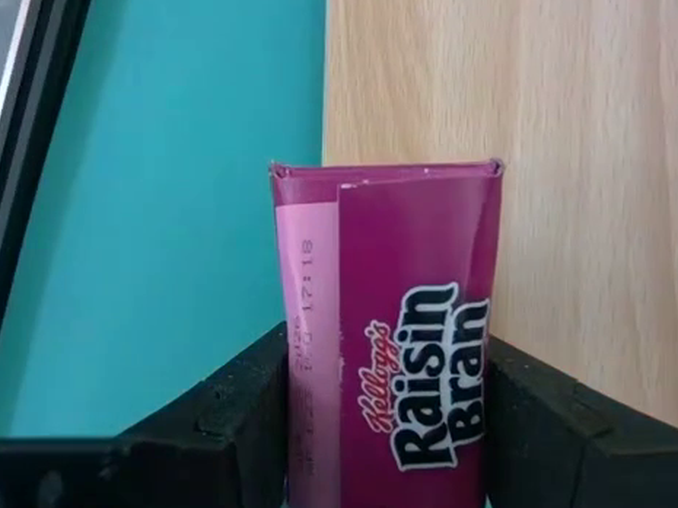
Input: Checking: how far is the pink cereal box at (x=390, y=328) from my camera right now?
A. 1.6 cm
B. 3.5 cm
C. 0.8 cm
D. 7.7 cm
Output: D
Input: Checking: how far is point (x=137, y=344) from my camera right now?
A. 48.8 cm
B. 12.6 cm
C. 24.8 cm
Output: C
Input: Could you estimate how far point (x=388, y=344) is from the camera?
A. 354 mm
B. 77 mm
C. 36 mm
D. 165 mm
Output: B
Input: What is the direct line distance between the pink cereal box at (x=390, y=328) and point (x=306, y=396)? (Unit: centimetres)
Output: 1.9 cm.
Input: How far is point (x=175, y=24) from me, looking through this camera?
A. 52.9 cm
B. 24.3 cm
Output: B
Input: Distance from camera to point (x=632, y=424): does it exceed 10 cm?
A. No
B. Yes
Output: A
